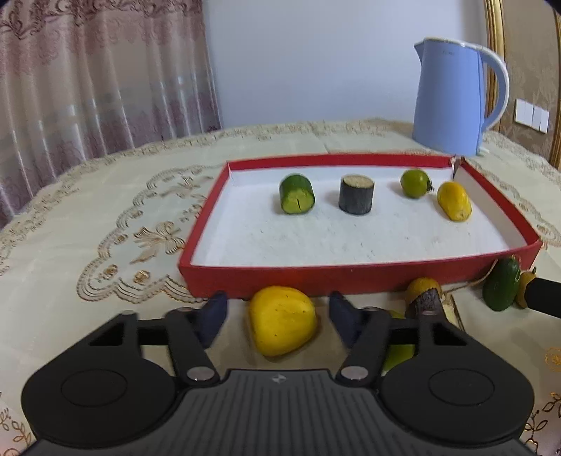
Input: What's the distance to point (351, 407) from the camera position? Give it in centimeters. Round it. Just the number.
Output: 5
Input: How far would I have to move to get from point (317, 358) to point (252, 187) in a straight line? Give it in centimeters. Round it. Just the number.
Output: 23
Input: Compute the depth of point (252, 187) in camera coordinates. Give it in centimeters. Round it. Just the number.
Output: 32
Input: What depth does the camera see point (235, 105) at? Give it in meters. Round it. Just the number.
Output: 1.20
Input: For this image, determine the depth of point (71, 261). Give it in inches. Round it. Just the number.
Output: 9
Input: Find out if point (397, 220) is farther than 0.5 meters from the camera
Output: no
